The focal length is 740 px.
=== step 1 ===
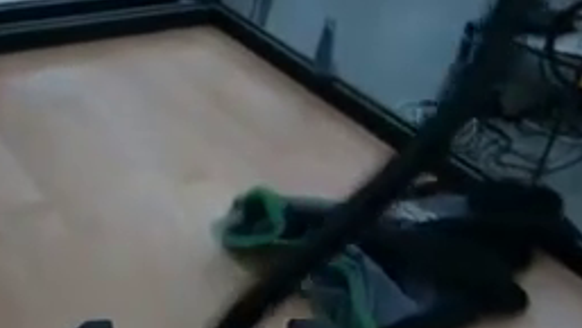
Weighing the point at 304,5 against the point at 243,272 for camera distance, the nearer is the point at 243,272.
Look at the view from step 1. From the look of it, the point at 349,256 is 44.9 centimetres from the camera.
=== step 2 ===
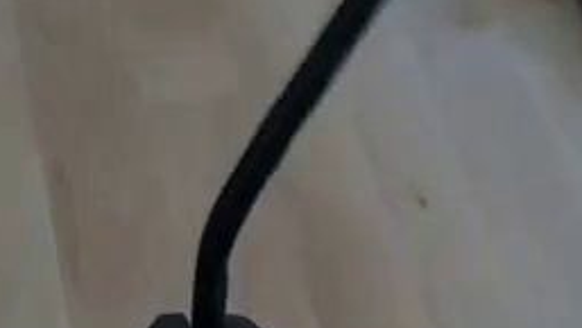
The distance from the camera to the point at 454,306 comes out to 29.1 centimetres.
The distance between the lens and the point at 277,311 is 26.4 centimetres.
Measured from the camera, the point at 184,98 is 29.7 centimetres away.
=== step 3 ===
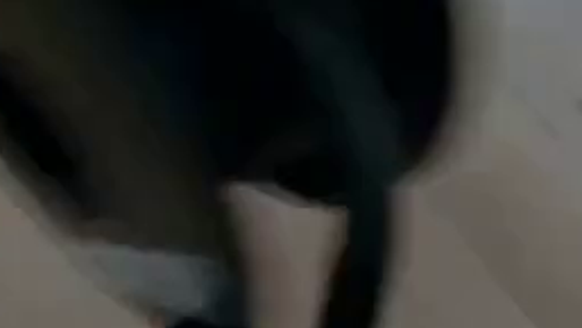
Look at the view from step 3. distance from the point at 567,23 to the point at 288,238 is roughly 12.5 centimetres
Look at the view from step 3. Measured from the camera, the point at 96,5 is 7.7 centimetres away.
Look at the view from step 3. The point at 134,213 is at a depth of 9.0 centimetres.
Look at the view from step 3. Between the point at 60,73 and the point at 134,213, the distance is 2.0 centimetres.
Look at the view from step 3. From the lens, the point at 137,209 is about 8.9 centimetres away.
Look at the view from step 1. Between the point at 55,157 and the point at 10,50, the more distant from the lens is the point at 10,50.
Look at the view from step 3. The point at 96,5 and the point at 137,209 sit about 2.6 centimetres from each other.
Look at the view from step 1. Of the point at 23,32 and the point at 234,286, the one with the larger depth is the point at 23,32.
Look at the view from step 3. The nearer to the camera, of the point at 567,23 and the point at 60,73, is the point at 60,73.
